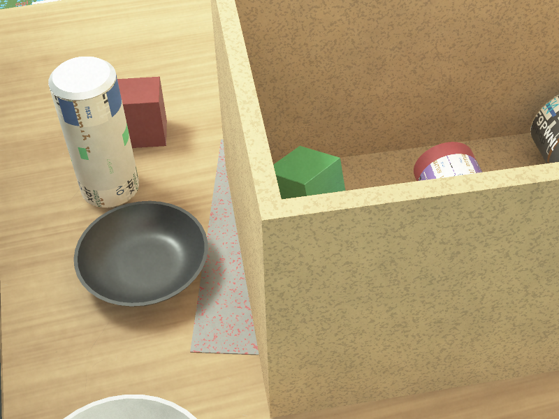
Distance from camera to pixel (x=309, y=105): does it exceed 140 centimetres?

No.

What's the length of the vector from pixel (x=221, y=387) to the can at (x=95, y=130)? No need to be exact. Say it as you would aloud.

Twenty-three centimetres.

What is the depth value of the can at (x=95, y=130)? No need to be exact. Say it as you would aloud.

Sixty-two centimetres.

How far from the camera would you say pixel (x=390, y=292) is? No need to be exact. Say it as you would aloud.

Forty-six centimetres.

